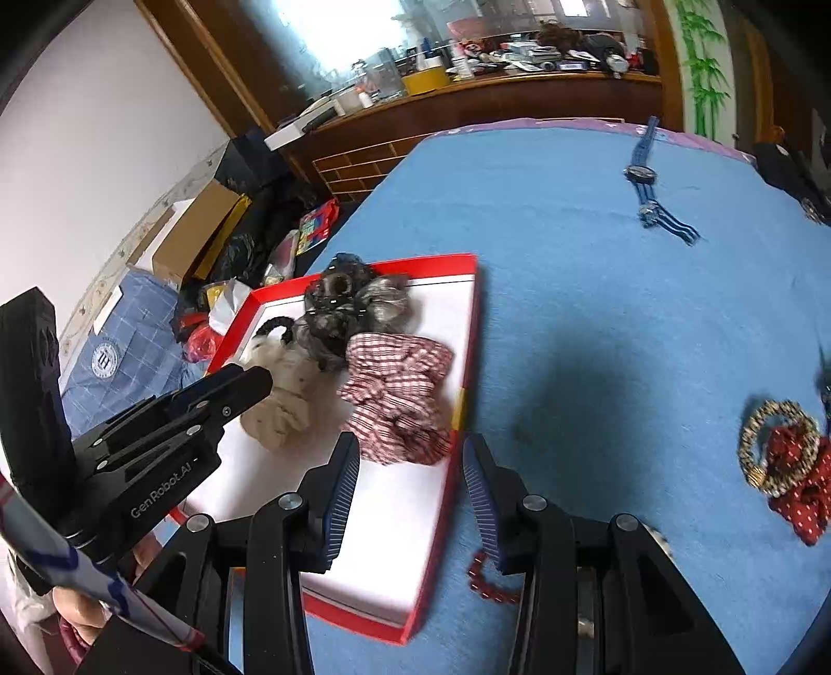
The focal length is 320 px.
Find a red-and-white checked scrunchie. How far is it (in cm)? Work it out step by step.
Position in the image: (396, 373)
Edge pixels: (392, 462), (396, 334)
Size in pixels = √((396 - 392)² + (462 - 334)²) = 128 px
Physical size ≈ 7.9 cm
Distance = focal length · physical size / size in pixels = 320 · 7.9 / 128 = 19.8 cm
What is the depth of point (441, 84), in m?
0.524
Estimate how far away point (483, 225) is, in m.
0.305
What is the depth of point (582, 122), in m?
0.375
